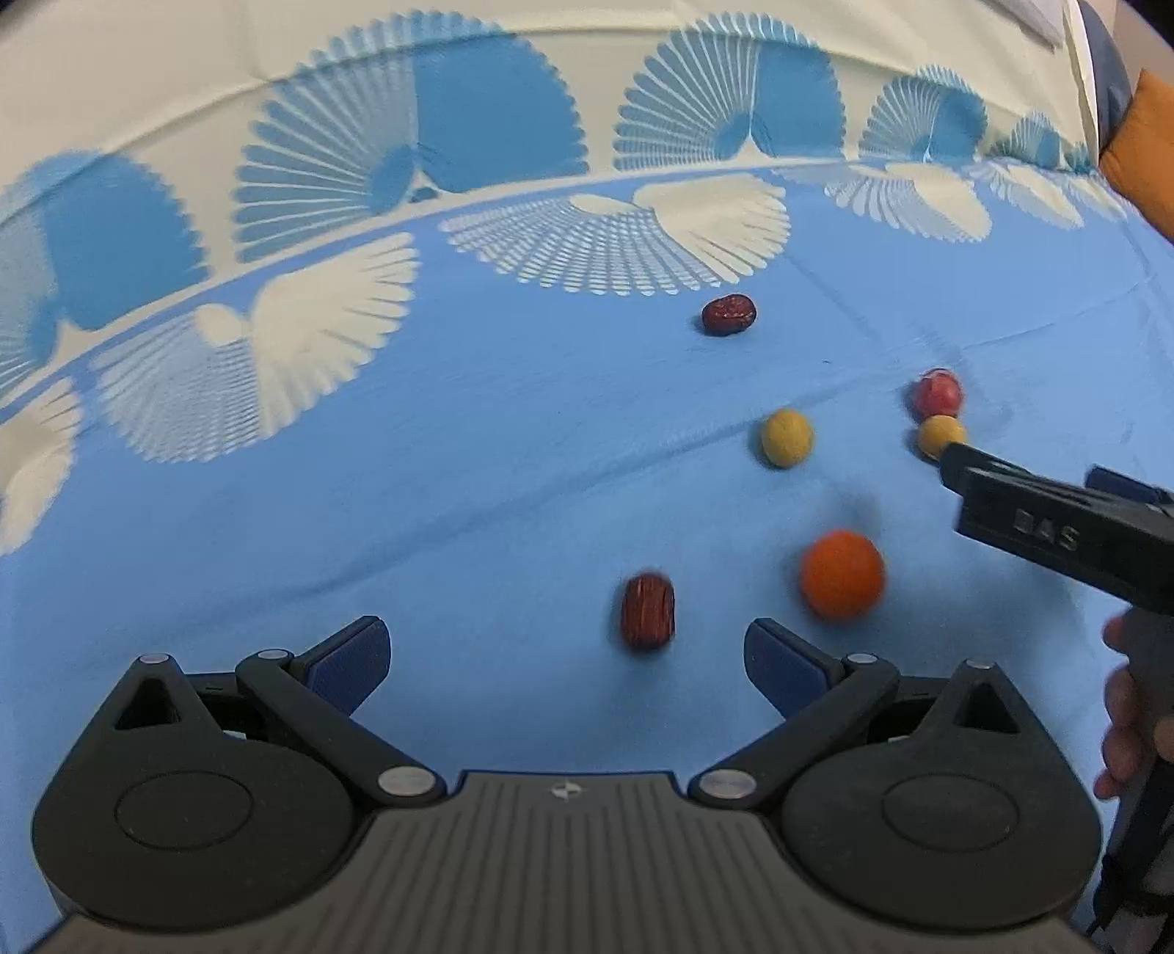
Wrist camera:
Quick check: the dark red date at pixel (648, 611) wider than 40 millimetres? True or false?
false
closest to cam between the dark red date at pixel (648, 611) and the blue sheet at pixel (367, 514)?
the dark red date
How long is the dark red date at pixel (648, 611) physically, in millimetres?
29 millimetres
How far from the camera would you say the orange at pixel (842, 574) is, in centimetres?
19.5 centimetres
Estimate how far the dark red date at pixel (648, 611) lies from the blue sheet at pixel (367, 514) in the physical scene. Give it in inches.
5.4 inches
